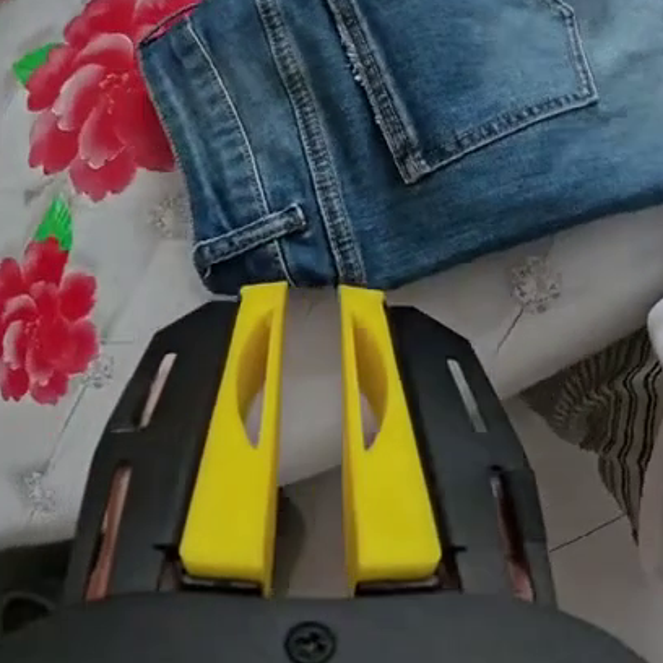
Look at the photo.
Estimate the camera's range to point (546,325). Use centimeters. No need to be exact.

27 cm

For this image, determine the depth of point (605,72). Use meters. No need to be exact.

0.24 m

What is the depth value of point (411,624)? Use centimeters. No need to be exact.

5 cm

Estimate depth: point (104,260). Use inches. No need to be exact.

13 in

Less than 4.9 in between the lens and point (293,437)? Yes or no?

No

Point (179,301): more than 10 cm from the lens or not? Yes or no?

Yes

